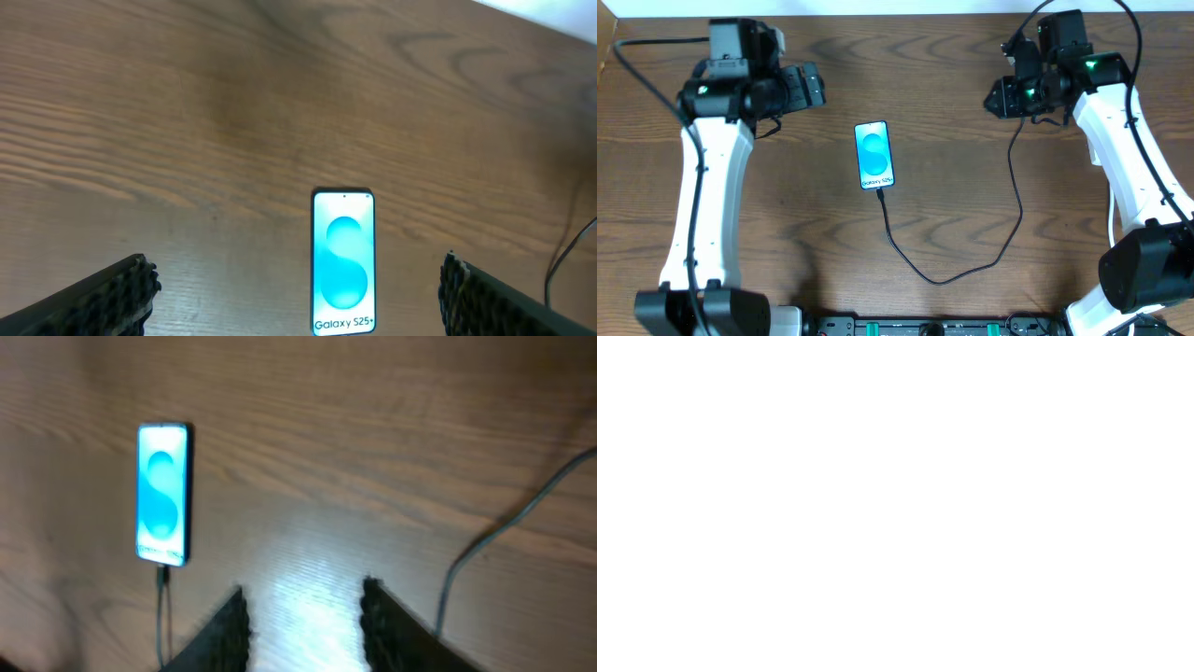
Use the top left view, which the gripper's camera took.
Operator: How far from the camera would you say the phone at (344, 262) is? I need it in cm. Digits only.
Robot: 34.0
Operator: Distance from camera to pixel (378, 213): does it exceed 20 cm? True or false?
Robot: True
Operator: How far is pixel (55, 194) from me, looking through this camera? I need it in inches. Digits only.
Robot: 11.2
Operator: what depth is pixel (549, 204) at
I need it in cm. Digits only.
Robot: 43.2
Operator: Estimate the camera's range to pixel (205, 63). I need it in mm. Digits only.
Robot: 333
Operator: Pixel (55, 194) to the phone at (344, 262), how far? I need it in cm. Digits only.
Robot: 29.9
